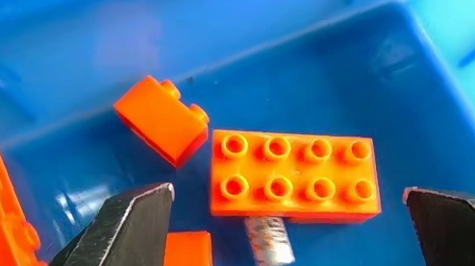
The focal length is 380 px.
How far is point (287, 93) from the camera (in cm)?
17.0
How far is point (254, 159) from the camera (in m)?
0.134
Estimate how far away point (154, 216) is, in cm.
8.8
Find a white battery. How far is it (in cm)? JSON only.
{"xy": [266, 232], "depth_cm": 13.8}
